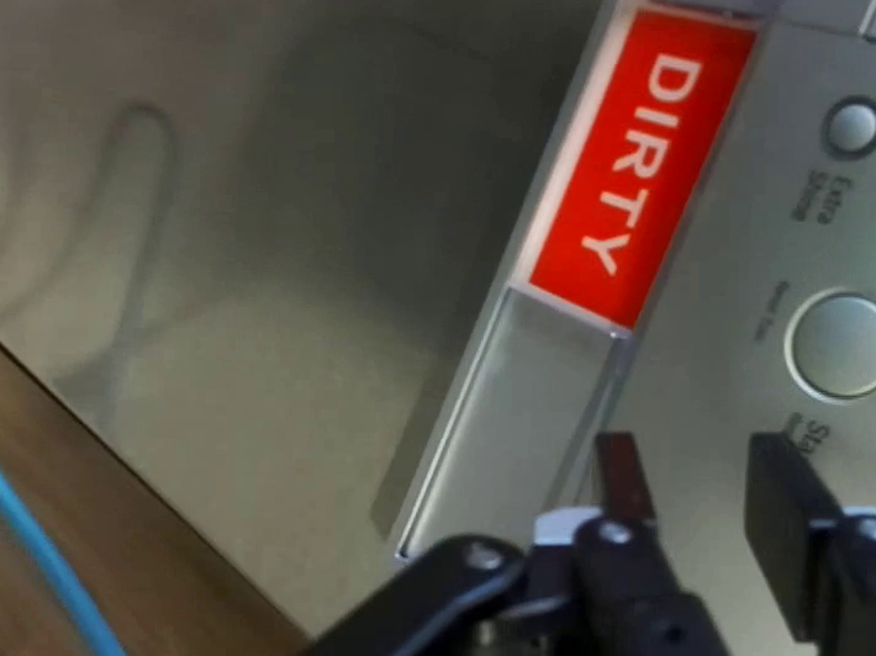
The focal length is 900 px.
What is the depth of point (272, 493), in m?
0.315
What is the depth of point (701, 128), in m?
0.223
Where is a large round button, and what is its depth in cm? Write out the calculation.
Pixel: (842, 334)
Opposite edges: (819, 300), (866, 392)
Span in pixels = √((866 − 819)² + (392 − 300)²) = 103 px
Real span ≈ 2.2 cm
Distance = focal length × real span ÷ span in pixels = 900 × 2.2 ÷ 103 = 19.2 cm
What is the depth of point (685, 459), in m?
0.210
